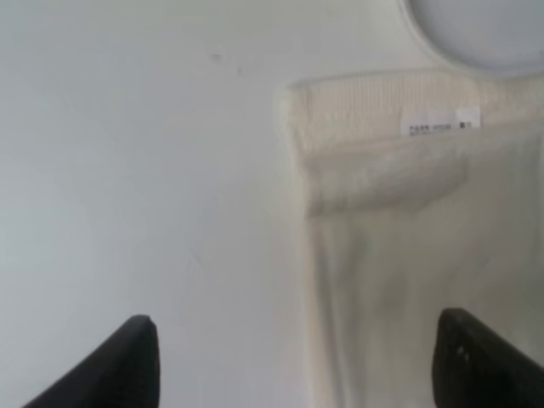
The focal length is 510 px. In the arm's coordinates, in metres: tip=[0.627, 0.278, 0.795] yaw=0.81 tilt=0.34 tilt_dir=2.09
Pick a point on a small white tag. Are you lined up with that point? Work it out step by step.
Small white tag: pixel (437, 118)
Going straight down, the gripper lands at: (269, 282)
Offset right in the picture ≈ 0.059 m
Offset up in the picture ≈ 0.056 m
Picture right, in the arm's axes = (cos(yaw), sin(yaw)) = (cos(0.81), sin(0.81)) = (0.689, 0.724)
Picture up, in the arm's axes = (-sin(yaw), cos(yaw)) = (-0.724, 0.689)
Move = offset right × picture right + offset up × picture up = 0.059 × (0.689, 0.724) + 0.056 × (-0.724, 0.689) = (0.000, 0.081) m
Goal = tip + move = (0.627, 0.278) + (0.000, 0.081) = (0.627, 0.359) m
Length of the move = √(0.000² + 0.081²) = 0.081 m
Lined up (within 0.02 m)? 0.081 ≥ 0.02, so no
